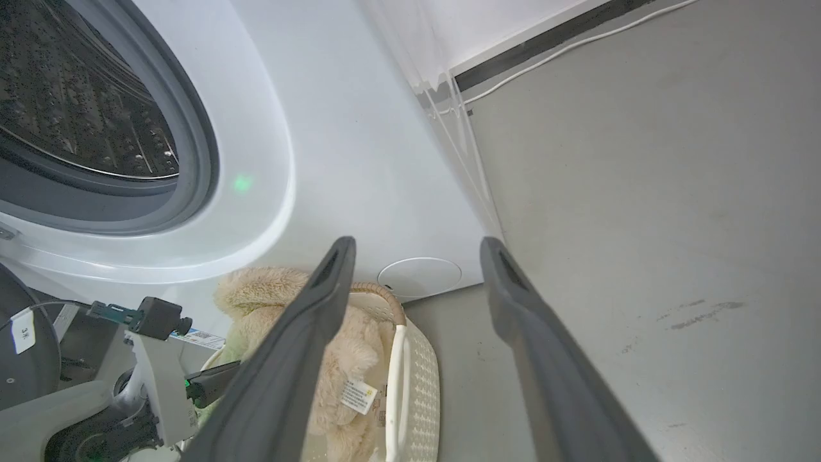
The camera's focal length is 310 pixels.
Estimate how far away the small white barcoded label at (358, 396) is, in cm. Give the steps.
Physical size ≈ 3.7 cm
Endpoints: (344, 389), (372, 403)
Size in pixels = √((372 − 344)² + (403 − 389)²) = 31 px
Distance from the camera = focal length × physical size ÷ size in pixels = 310 × 3.7 ÷ 31 = 37.0 cm
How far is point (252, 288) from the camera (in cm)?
37.6
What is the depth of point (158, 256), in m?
0.397
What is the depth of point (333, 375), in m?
0.364
